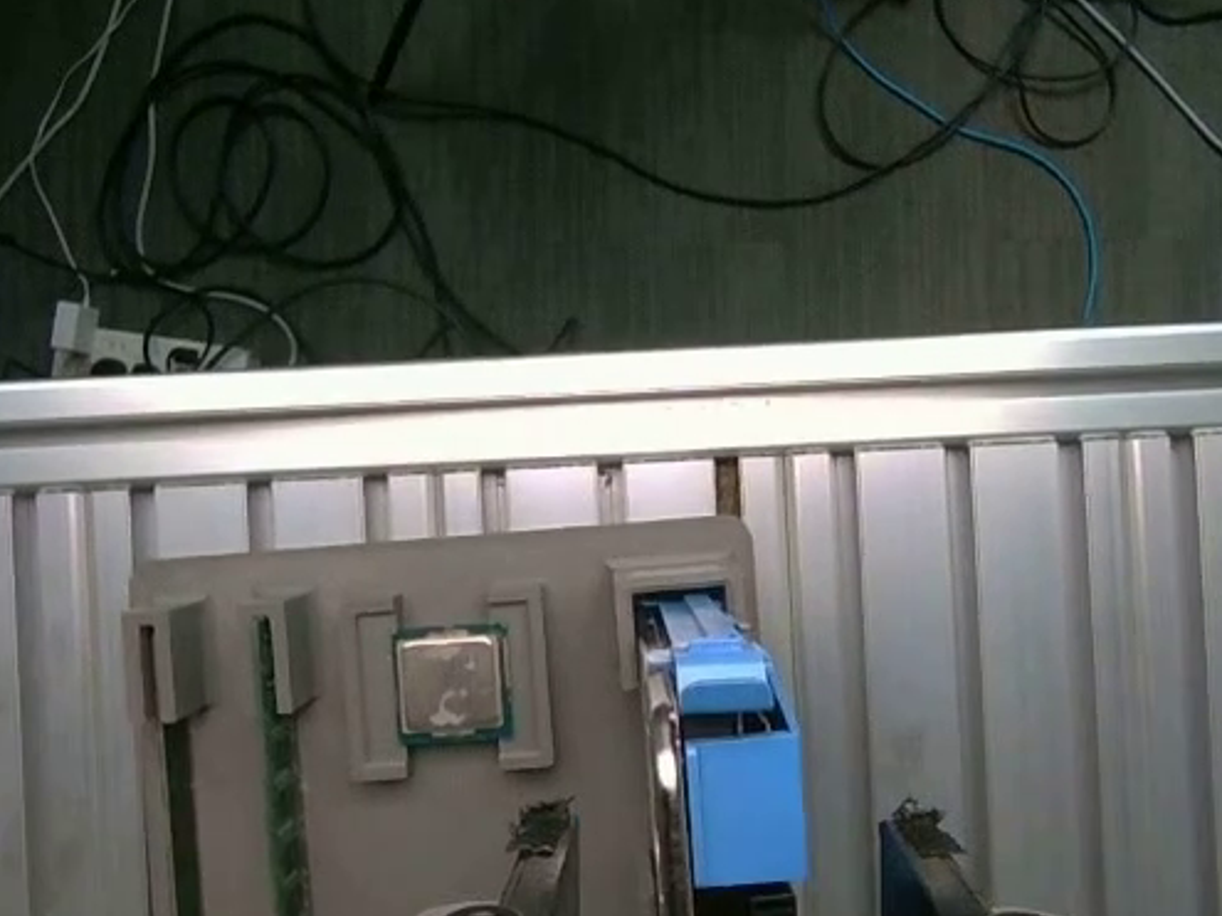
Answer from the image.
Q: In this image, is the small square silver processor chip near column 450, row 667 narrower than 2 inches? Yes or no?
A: yes
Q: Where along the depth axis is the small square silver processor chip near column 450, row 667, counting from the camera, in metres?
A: 0.309 metres
